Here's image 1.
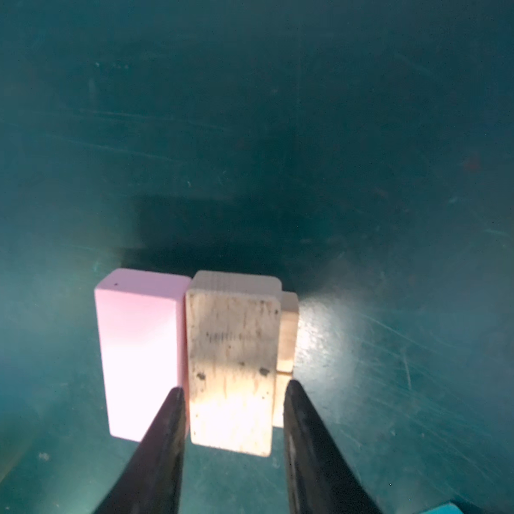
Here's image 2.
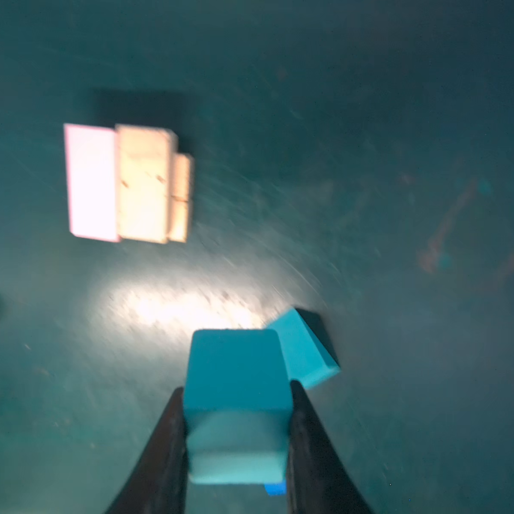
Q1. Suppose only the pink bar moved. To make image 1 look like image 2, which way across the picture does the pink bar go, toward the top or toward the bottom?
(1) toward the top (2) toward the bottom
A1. 1

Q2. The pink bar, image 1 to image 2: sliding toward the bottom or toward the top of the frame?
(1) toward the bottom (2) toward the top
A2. 2

